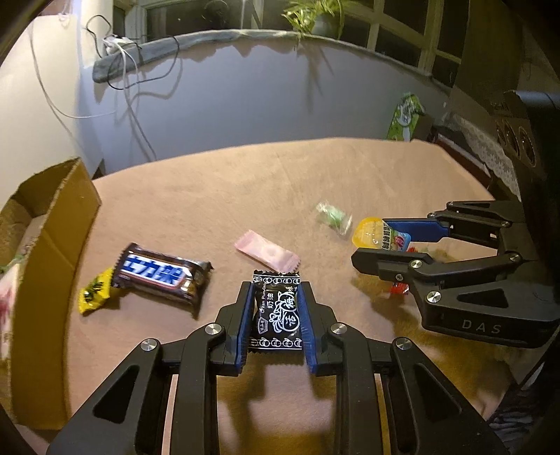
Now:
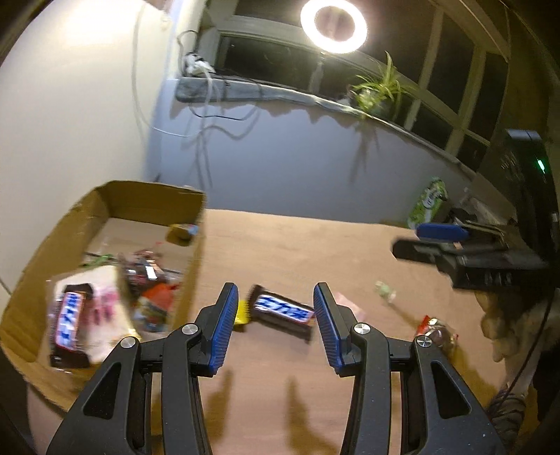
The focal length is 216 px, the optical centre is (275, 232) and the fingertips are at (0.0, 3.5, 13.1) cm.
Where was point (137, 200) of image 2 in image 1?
[42, 192]
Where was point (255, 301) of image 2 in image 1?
[121, 266]
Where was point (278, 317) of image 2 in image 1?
[144, 283]
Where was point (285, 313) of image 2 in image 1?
[151, 276]
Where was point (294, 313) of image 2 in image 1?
[162, 274]
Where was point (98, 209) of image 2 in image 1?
[19, 215]
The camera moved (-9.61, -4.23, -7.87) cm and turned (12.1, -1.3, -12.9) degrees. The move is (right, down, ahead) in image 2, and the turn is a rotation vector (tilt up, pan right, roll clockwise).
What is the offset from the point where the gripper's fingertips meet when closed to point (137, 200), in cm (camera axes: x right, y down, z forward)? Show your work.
Same point in image 1: (42, 192)
Lens distortion: too large to triangulate
Estimated depth ≈ 24.8 cm
Right of the camera ≈ -18.8 cm
Down from the camera ≈ -4.4 cm
Offset = (right, down, depth) - fingertips = (-18.8, -4.4, 24.8) - (0.0, 3.5, 13.1) = (-18.8, -7.9, 11.7) cm
Is that point where the fingertips would close? no
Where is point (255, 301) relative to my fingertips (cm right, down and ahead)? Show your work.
Same point in image 1: (121, 266)
Lens distortion: too large to triangulate
Estimated depth ≈ 20.3 cm
Right of the camera ≈ -2.0 cm
Down from the camera ≈ 6.8 cm
Offset = (right, down, depth) - fingertips = (-2.0, 6.8, 20.3) - (0.0, 3.5, 13.1) = (-2.0, 3.3, 7.2) cm
Is that point where the fingertips would close? no
